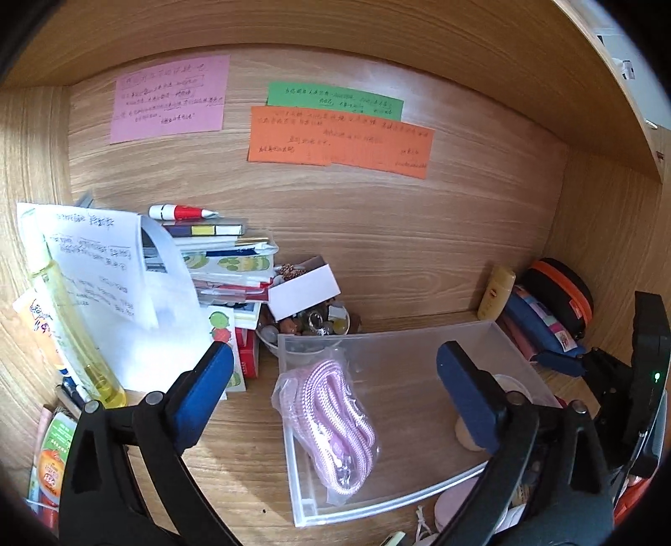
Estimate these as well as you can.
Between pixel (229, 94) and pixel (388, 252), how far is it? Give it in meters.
Best guess: 0.273m.

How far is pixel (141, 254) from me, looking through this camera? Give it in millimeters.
Roughly 98mm from the viewpoint.

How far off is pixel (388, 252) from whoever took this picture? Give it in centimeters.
Close to 33.7cm.

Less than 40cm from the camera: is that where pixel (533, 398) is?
Yes.

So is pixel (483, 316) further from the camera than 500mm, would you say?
No.

